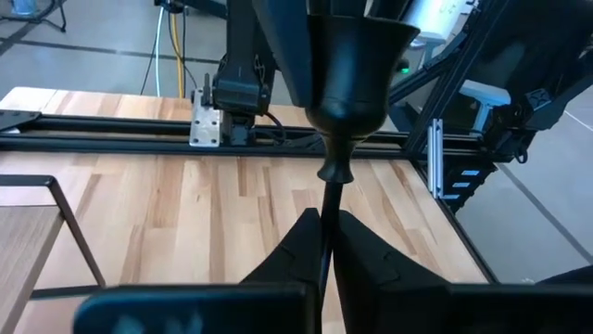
I want to know how far the spot at pixel <447, 75> is from the camera. (in metres) Leave out the unit.
Answer:
0.518
What depth would a depth sensor at the camera report for the cup at <352, 74>? (in metres) Leave out the unit.
Answer:
0.071
Is the spot at pixel <74, 57> more in the foreground than the thin stem at <326, 209>?
Answer:
no
What's the distance to the spot at pixel <210, 64> from the camera position? (in metres) Leave out the unit.
Answer:
2.514
Could you work out the distance between the cup at <352, 74> and the spot at pixel <210, 64>? (in metres) Leave out the unit.
Answer:
2.698
